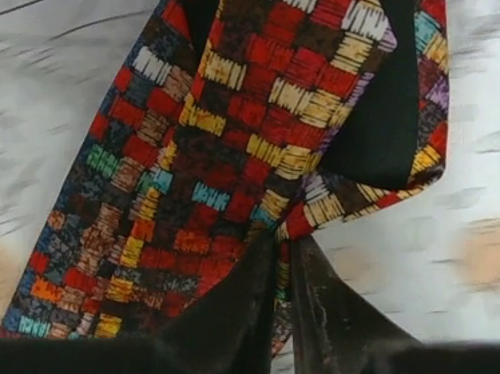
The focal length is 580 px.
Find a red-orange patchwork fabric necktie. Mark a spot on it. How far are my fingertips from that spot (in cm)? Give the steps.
Where the fingertips would meet: pixel (284, 245), depth ≈ 14.9 cm
Red-orange patchwork fabric necktie: pixel (201, 170), depth ≈ 13.2 cm
Ahead = object depth - fingertip depth = 13.2 - 14.9 = -1.7 cm
Right of the fingertips ≈ -1.9 cm
Down from the fingertips ≈ -1.9 cm
Distance = √(ahead² + right² + down²) = √((-1.7)² + (-1.9)² + (-1.9)²) = 3.2 cm
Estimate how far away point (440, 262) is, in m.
0.15
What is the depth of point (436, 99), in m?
0.13
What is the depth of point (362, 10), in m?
0.12
